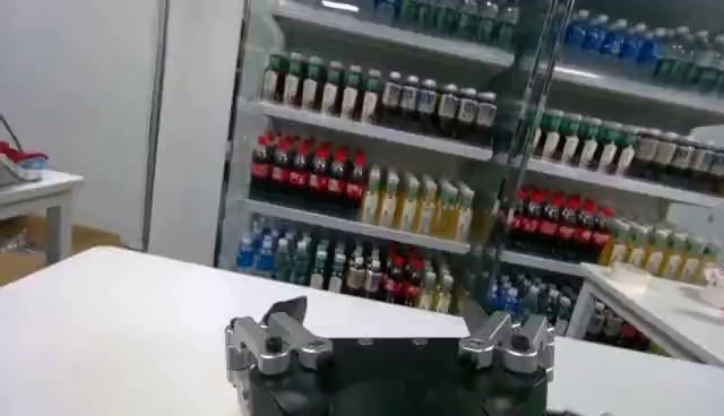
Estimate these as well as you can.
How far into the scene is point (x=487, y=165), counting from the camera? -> Roughly 141.2 centimetres.
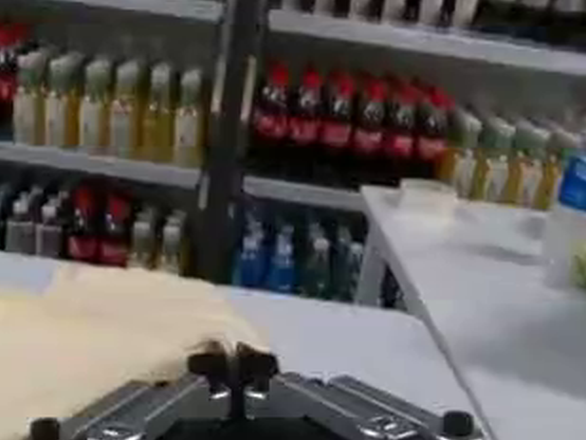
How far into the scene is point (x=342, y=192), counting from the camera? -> Roughly 139.1 centimetres.
